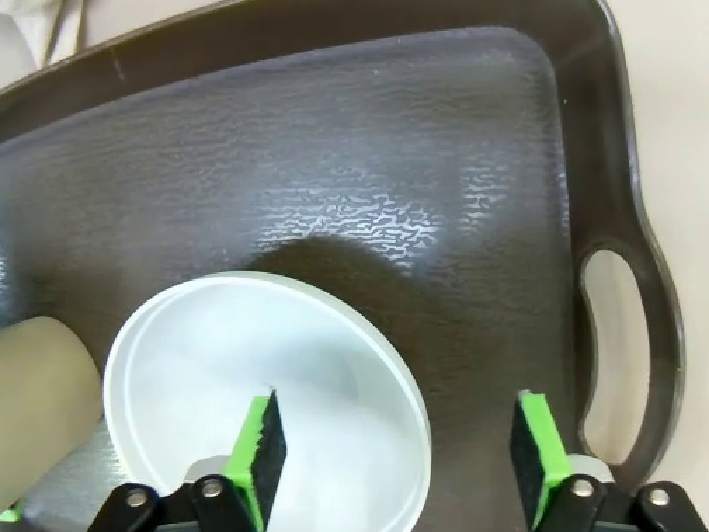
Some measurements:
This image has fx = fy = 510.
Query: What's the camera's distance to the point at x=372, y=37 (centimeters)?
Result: Estimated at 17.8 centimeters.
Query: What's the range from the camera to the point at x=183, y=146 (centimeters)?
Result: Roughly 20.8 centimeters.
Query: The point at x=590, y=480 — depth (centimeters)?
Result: 9.4 centimeters or so.
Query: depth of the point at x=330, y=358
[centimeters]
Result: Approximately 18.2 centimeters.
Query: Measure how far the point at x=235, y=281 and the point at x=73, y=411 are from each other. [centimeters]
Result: Straight line: 13.2 centimeters.
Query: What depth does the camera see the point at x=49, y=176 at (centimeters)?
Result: 23.4 centimeters from the camera.
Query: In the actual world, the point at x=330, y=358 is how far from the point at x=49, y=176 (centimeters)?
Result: Straight line: 17.9 centimeters.
